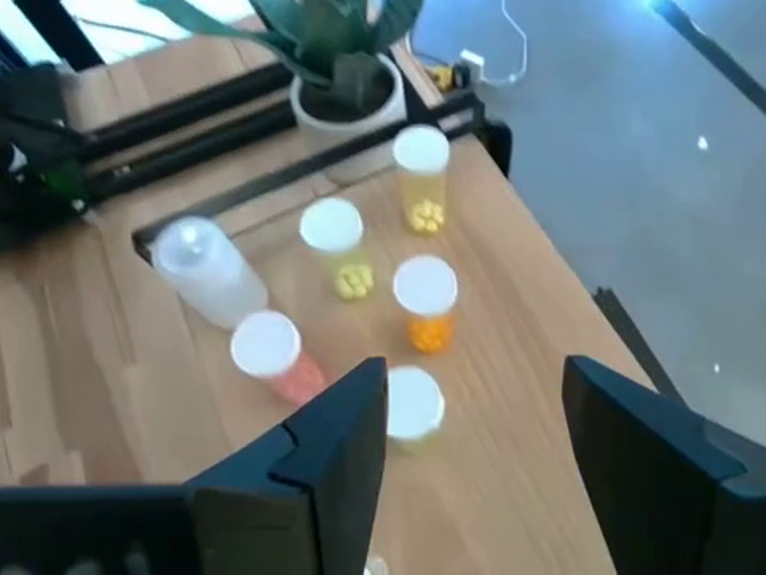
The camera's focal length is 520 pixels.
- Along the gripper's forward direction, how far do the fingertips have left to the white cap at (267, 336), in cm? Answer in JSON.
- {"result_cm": 8.9}
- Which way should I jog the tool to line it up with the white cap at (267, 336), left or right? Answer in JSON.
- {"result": "left"}
